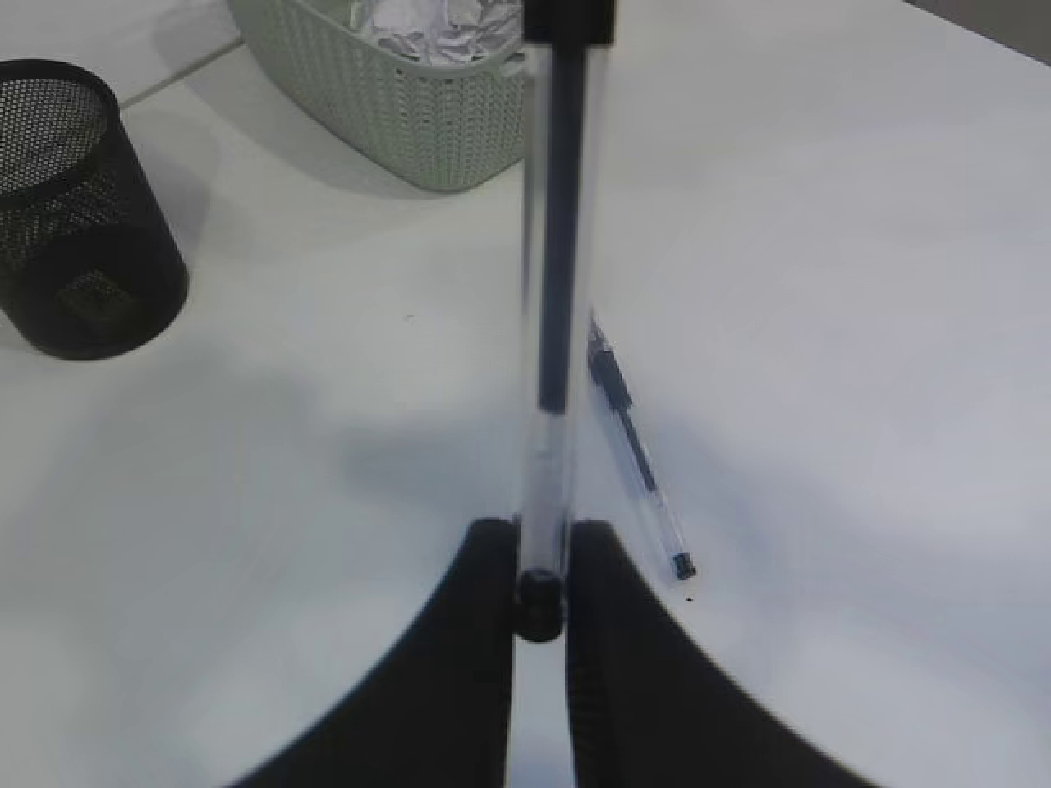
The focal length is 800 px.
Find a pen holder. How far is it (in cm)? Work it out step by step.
Pixel: (92, 271)
Edges: (94, 76), (94, 357)
Size in the image = 357 − 76 = 281 px
Real size ≈ 12.3 cm
Distance from the camera = focal length × real size / size in the image = 800 × 12.3 / 281 = 35.0 cm
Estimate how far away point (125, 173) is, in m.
0.332
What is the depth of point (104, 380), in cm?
37.2
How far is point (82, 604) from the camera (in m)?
0.315
